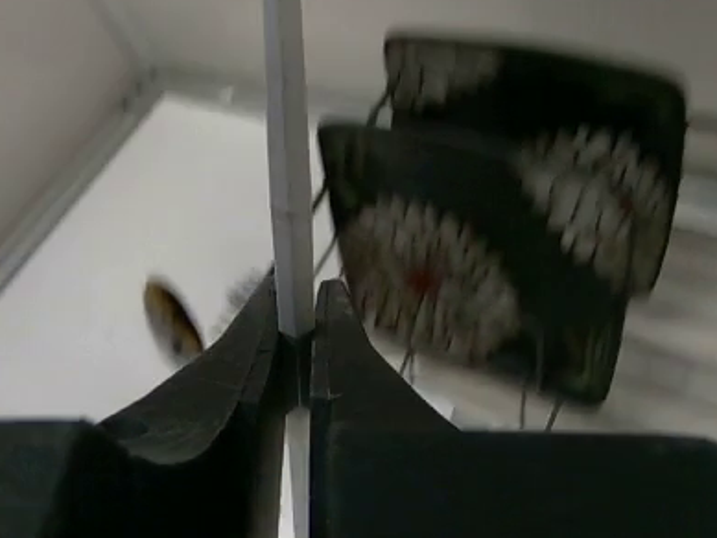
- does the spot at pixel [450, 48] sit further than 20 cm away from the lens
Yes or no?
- Yes
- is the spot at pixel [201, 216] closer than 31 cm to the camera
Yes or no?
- No
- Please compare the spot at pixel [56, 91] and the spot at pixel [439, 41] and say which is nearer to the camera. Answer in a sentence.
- Between the spot at pixel [56, 91] and the spot at pixel [439, 41], the lens is nearest to the spot at pixel [439, 41].
